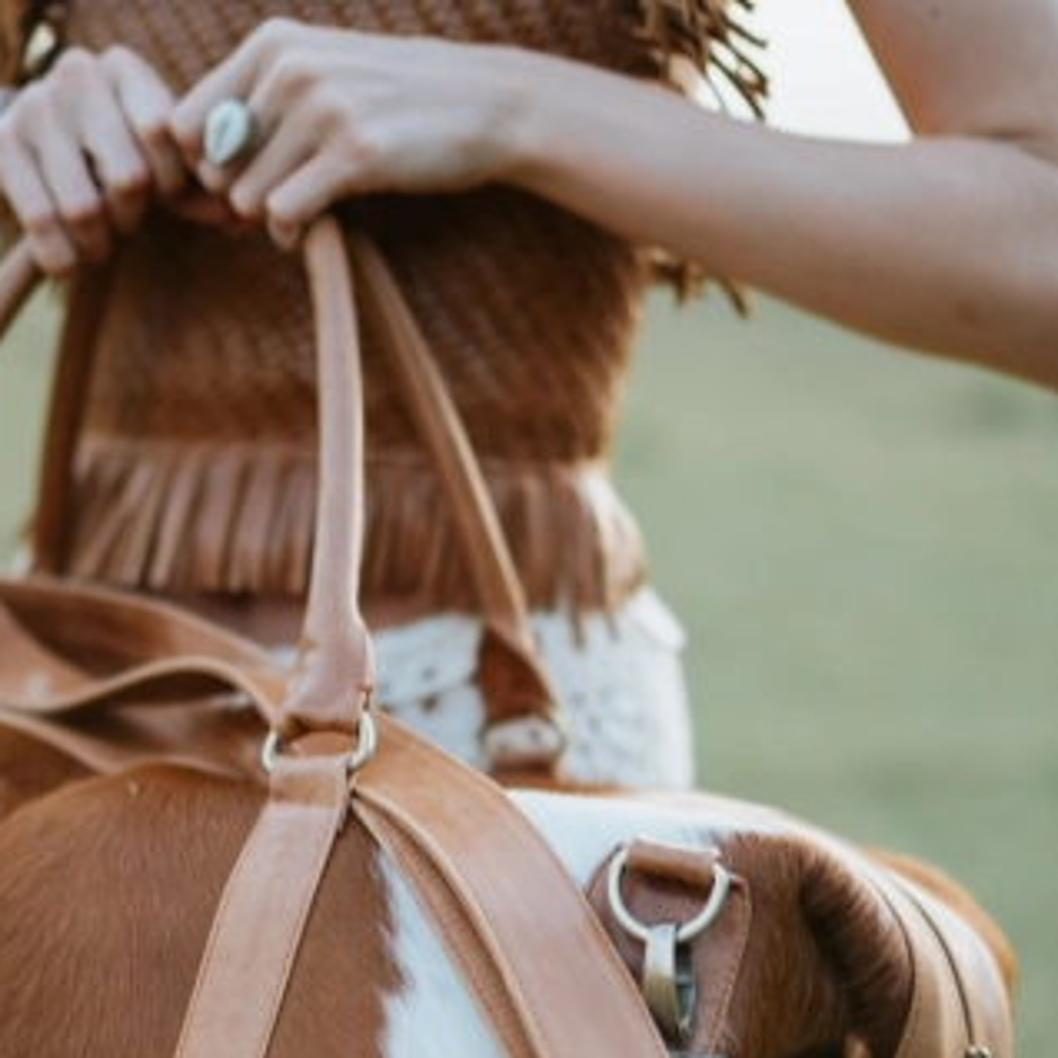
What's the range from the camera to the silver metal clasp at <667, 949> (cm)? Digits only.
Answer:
89.5
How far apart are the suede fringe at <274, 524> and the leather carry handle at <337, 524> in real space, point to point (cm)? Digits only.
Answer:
13.3
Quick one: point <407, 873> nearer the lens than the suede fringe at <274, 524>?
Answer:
yes
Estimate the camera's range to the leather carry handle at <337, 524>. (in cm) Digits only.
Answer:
98.6
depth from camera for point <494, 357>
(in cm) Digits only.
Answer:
110.9
